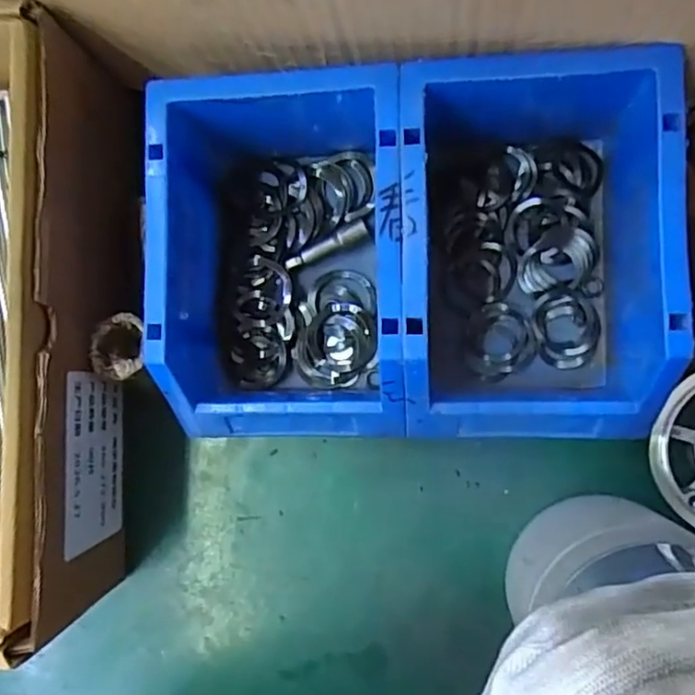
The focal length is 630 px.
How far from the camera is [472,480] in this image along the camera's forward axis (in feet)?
1.032

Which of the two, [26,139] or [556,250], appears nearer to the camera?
[26,139]

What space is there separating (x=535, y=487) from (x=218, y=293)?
18.7cm

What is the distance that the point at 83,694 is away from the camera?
33.1 cm

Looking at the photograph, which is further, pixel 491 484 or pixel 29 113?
pixel 491 484

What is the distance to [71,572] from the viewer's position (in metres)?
0.268

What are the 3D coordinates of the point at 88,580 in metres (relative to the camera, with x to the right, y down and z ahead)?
(-0.121, 0.109, 0.290)

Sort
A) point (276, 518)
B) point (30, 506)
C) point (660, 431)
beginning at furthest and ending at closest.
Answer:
point (276, 518) > point (660, 431) > point (30, 506)

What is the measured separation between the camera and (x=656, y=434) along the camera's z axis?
0.289 meters

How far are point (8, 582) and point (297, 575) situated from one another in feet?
0.451

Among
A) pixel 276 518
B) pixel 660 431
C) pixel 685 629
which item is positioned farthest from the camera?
pixel 276 518

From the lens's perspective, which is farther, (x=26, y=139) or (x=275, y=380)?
(x=275, y=380)

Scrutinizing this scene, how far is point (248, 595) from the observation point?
325 mm

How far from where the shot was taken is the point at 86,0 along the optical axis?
0.827 feet

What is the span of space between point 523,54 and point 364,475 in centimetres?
20.4

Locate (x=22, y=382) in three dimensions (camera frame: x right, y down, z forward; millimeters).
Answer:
(-128, 14, 245)

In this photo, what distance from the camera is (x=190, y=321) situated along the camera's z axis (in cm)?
28.2

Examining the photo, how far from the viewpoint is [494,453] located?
0.314 metres

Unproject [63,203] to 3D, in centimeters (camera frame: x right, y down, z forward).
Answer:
(-12.0, -6.1, 26.6)

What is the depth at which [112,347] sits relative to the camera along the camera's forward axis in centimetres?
28.3

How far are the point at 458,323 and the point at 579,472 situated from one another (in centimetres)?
9.3

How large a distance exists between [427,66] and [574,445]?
0.611ft

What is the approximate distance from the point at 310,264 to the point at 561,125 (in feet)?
0.458
